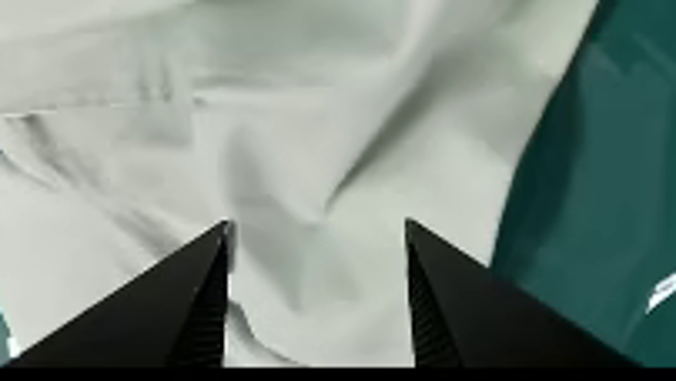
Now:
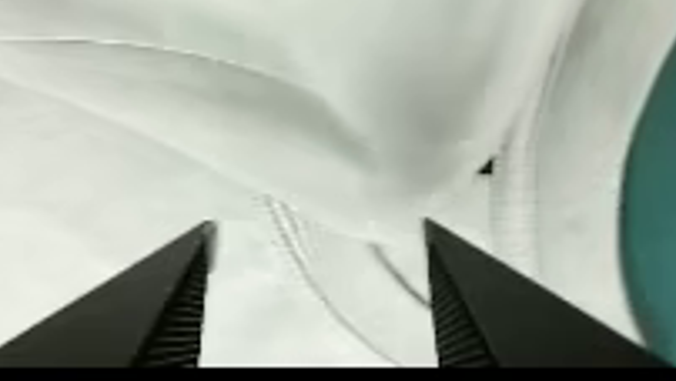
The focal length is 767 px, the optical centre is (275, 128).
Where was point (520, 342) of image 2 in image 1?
on the gripper
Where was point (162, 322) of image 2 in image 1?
on the gripper
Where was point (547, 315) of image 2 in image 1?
on the gripper
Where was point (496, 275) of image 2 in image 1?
on the gripper
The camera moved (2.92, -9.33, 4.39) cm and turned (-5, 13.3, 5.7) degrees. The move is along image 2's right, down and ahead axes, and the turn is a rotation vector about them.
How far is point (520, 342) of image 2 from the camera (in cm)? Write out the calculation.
In image 1: it moves with the camera, so can't triangulate
Depth by eye: about 12.1 cm
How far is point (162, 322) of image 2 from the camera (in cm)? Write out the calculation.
In image 1: it moves with the camera, so can't triangulate
Depth by eye: about 12.9 cm
